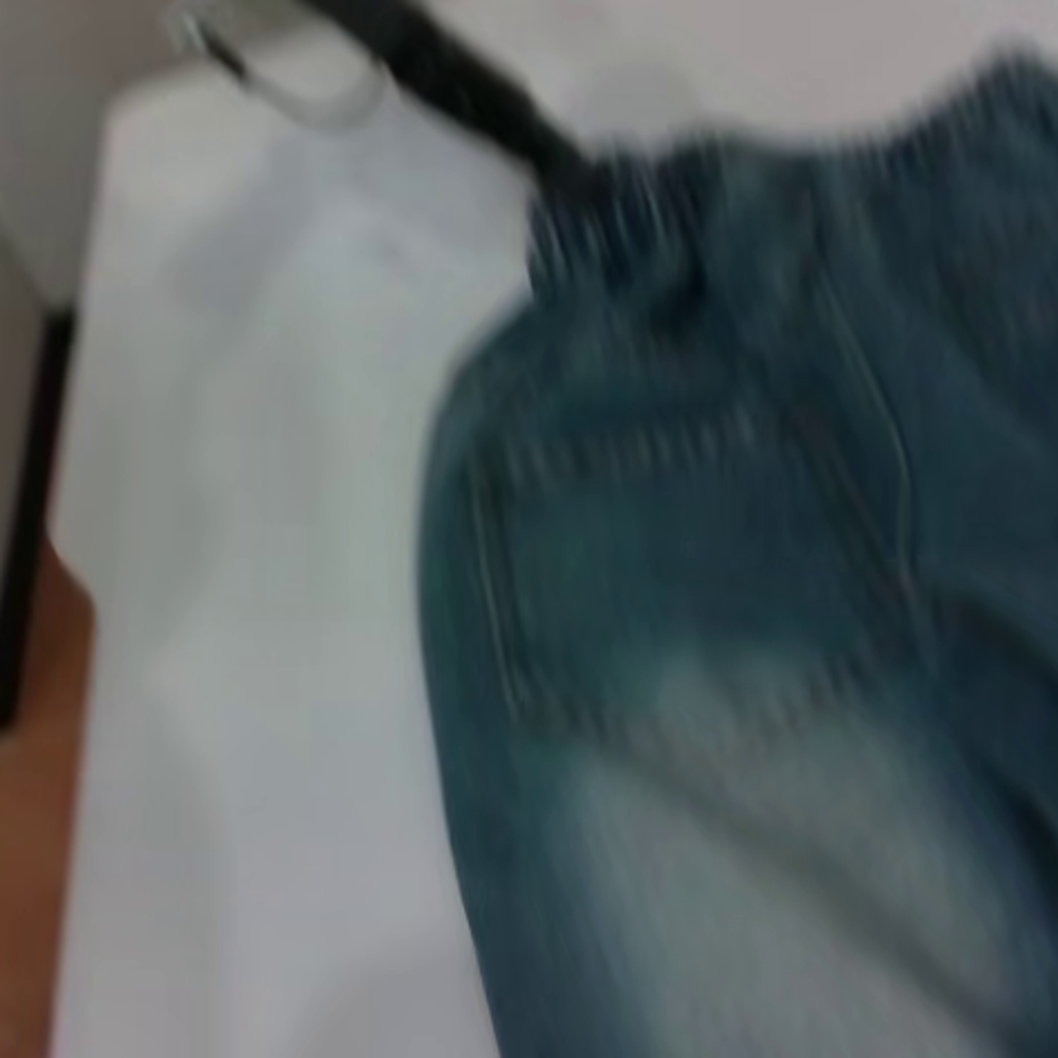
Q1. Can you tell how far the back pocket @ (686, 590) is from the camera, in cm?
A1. 40.8 centimetres

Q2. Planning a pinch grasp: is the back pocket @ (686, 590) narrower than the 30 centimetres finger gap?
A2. yes

